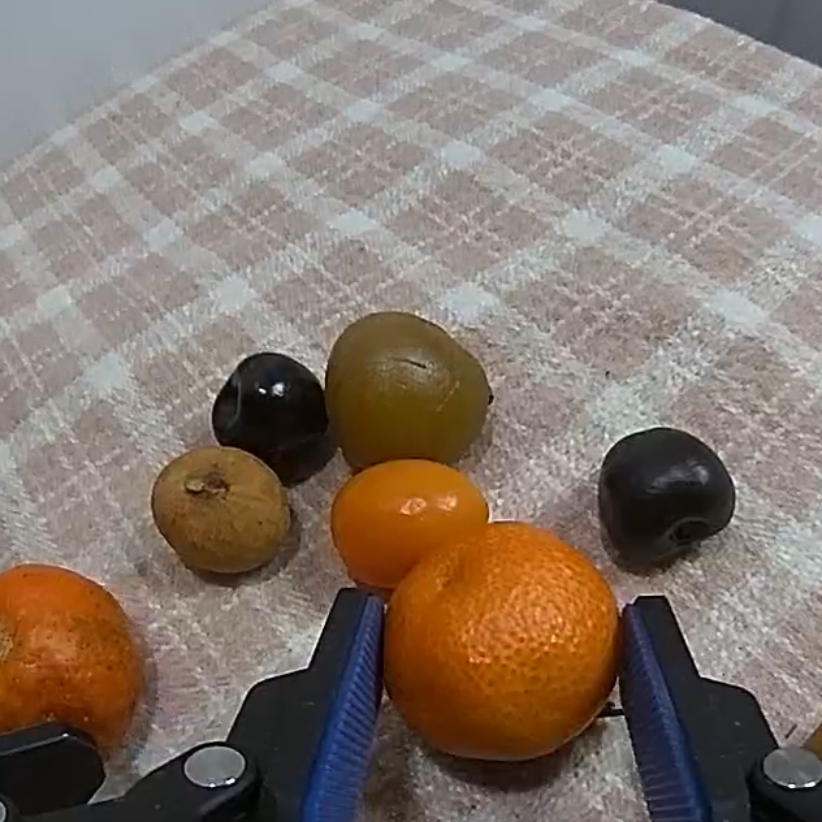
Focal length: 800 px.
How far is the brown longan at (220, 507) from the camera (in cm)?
15.7
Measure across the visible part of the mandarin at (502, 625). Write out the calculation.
Real size ≈ 3.6 cm
Endpoints: (498, 761), (506, 523)
Size in the image = √((506 - 498)² + (761 - 523)²) = 238 px
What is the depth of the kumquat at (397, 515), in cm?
14.9
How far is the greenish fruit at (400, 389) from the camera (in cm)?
16.0
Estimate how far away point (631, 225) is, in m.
0.201
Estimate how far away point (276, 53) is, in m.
0.285
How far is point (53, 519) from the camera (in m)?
0.167
